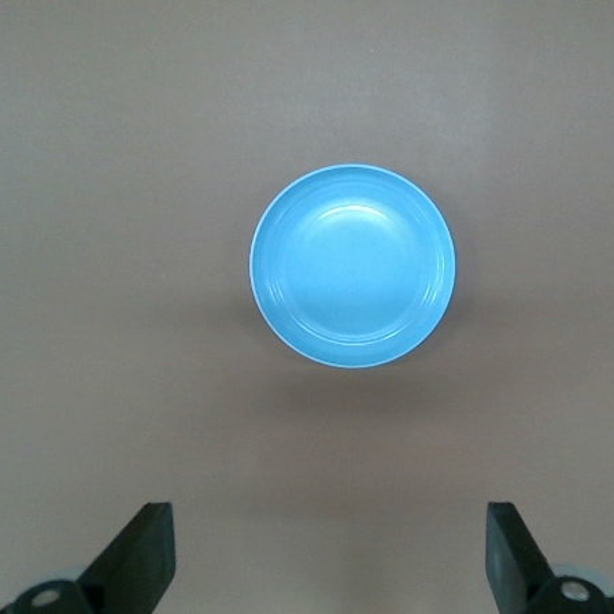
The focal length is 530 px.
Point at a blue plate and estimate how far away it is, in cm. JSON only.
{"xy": [352, 251], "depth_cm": 52.6}
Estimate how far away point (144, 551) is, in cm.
13.0
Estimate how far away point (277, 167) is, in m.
0.514
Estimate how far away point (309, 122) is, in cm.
50.6
